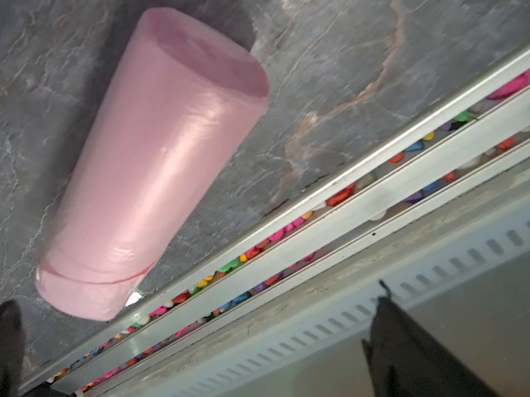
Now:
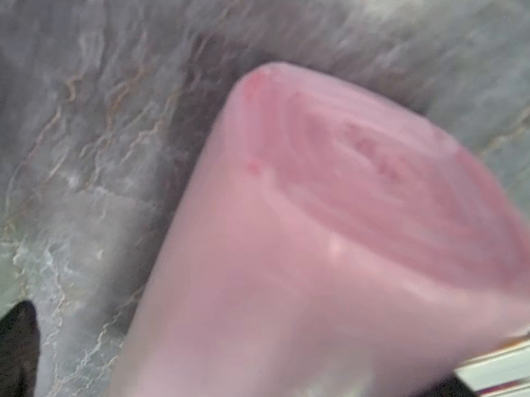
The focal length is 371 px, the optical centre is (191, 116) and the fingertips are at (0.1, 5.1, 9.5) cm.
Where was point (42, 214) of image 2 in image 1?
[7, 108]
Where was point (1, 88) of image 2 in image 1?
out of view
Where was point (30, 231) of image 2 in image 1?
out of view
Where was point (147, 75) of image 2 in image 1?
[77, 11]
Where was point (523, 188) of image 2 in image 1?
[287, 89]
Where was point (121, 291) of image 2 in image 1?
[59, 173]
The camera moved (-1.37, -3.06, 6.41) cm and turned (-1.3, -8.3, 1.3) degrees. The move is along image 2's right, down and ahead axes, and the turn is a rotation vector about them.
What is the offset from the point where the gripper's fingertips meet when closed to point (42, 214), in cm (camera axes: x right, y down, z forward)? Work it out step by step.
In image 1: (7, 108)
Lens distortion: small
Without the rotation = (7, 108) rotated by (1.3, 8.3, -1.3) degrees = (70, 104)
Disparity in y = 104 - 214 = -110 px
Pixels from centre = 104 - 116 = -12 px
Depth = (focal length · move down - pixels from centre · move ahead) / disparity = (371 · (-3.06) - (-12) · 6.41) / (-110) = (-1135.26 - (-76.92)) / (-110) = -1058.34 / (-110) = 9.6 cm
Right of the camera = (x - centre x) · depth / focal length = (42 - 191) · 9.6 / 371 = -3.9 cm
Down from the camera = (y - centre y) · depth / focal length = (214 - 116) · 9.6 / 371 = 2.5 cm
Offset = (right, down, depth) - fingertips = (-3.9, 2.5, 9.6) - (0.1, 5.1, 9.5) = (-4.0, -2.6, 0.1) cm
Is that point where the fingertips would close? no
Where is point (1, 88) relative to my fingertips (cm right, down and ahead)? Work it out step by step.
In image 1: out of view, so can't triangulate
Depth by eye ≈ 8.1 cm
Right of the camera = (x - centre x) · depth / focal length = (1 - 191) · 8.1 / 371 = -4.1 cm
Down from the camera = (y - centre y) · depth / focal length = (88 - 116) · 8.1 / 371 = -0.6 cm
Offset = (right, down, depth) - fingertips = (-4.1, -0.6, 8.1) - (0.1, 5.1, 9.5) = (-4.2, -5.7, -1.4) cm
Is that point where the fingertips would close? no
